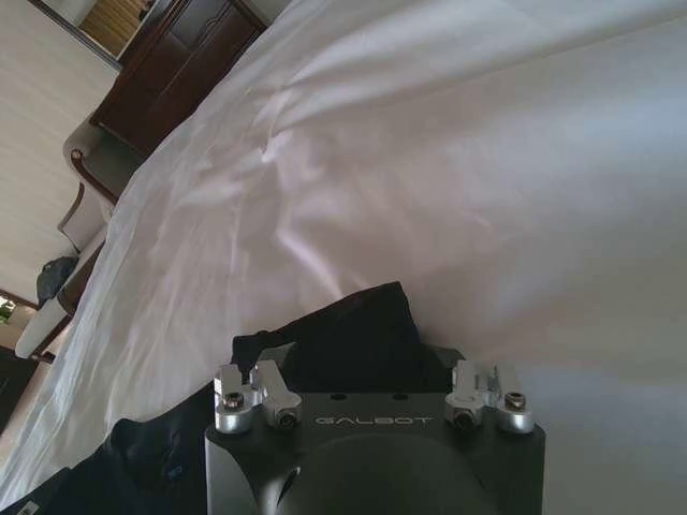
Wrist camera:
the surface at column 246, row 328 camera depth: 33.2 cm
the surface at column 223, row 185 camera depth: 57.9 cm
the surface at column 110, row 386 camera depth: 48.1 cm
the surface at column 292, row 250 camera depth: 34.6 cm
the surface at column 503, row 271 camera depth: 19.8 cm
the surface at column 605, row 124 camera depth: 18.9 cm
